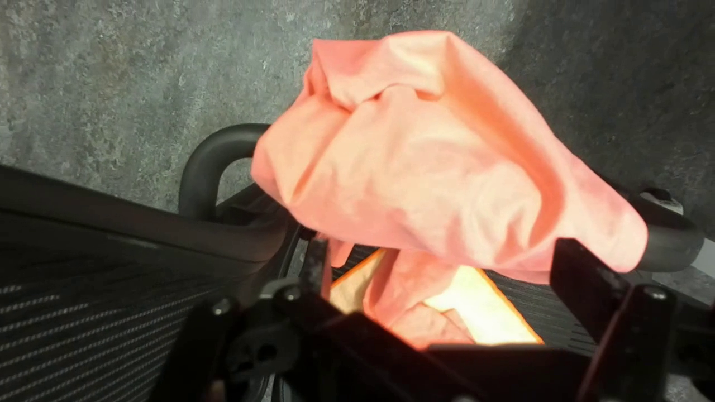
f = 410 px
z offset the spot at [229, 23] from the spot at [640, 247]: 0.683 metres
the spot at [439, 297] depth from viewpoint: 0.520 metres
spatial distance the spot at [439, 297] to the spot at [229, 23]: 0.783 metres
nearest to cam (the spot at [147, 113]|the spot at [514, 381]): the spot at [514, 381]
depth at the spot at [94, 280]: 0.202 metres
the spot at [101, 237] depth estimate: 0.190 metres
